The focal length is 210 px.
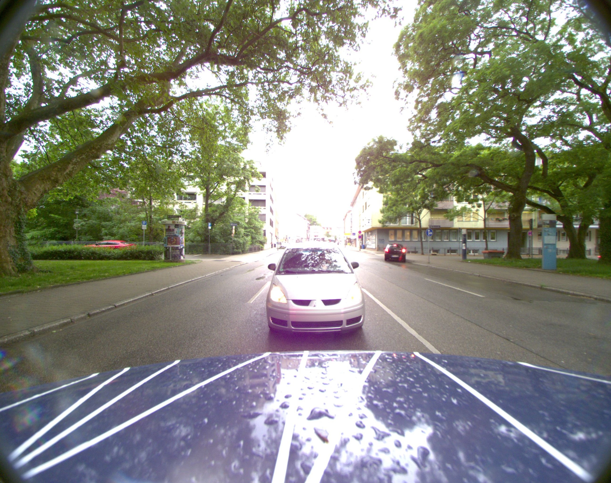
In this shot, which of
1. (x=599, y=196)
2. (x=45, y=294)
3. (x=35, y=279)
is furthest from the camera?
(x=599, y=196)

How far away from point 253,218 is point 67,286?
27.8 metres

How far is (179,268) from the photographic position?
12860 millimetres

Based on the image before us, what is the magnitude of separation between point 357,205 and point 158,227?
51.8 meters

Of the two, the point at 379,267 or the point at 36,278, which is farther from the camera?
the point at 379,267

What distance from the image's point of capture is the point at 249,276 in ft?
34.3

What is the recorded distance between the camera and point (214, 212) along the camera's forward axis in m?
25.8

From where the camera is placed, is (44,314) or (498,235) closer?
(44,314)

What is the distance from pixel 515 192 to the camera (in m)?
14.3

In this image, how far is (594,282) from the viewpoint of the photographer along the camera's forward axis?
828 centimetres

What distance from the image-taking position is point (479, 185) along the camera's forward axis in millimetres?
17580

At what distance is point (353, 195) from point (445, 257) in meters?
45.0

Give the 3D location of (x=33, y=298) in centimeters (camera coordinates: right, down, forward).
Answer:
(-764, 152, 600)

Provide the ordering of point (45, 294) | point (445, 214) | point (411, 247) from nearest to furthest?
point (45, 294) → point (445, 214) → point (411, 247)

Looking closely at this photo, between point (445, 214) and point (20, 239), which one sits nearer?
point (20, 239)

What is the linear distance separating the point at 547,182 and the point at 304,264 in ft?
65.0

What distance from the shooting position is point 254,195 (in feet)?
150

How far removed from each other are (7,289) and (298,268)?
27.4 feet

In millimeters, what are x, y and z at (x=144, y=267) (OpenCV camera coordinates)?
(-8909, 1299, 11811)

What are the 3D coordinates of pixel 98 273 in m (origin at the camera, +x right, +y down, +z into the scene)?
(-8.73, 1.26, 8.99)

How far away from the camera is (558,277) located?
9.48 metres

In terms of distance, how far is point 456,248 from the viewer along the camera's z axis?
114 feet

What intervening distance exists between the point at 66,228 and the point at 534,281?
43.7 m
